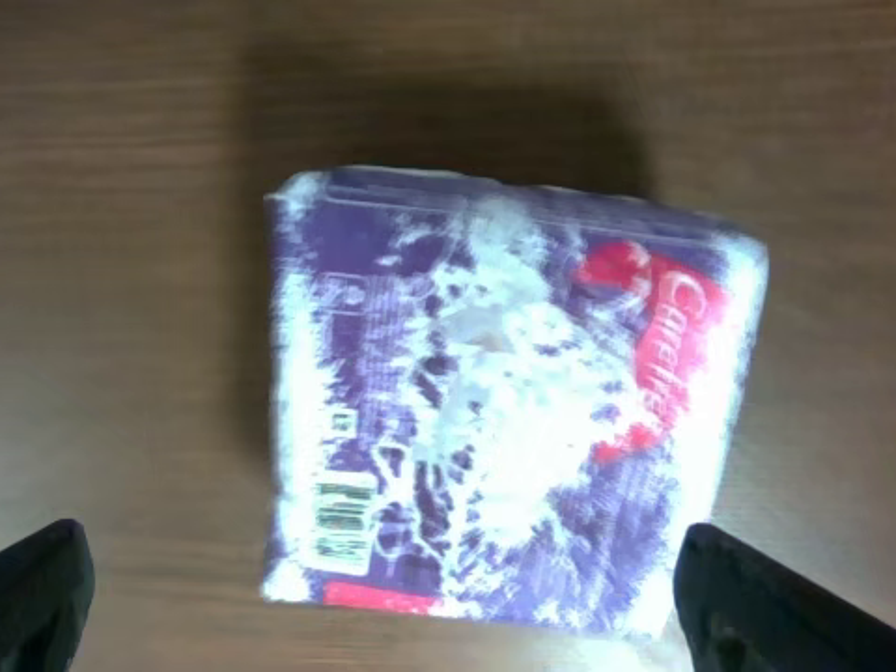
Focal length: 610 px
How far forward until the jaws are level with the barcode at pixel <342, 544>?
That'd be 5.3cm.
The barcode at pixel <342, 544>, left or right of the fingertips, and how much?
Just about 1.0cm left.
